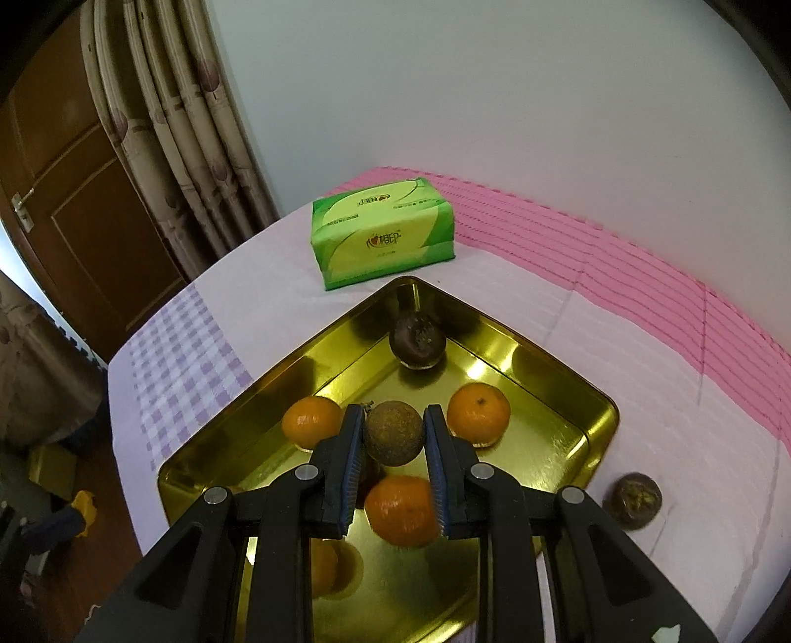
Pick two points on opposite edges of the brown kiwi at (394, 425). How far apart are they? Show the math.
Real size ≈ 2.6 cm
Opposite edges: (394, 400), (394, 467)
Size in pixels = 467 − 400 = 67 px
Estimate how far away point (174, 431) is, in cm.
21.7
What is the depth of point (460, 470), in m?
0.080
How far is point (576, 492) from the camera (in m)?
0.064
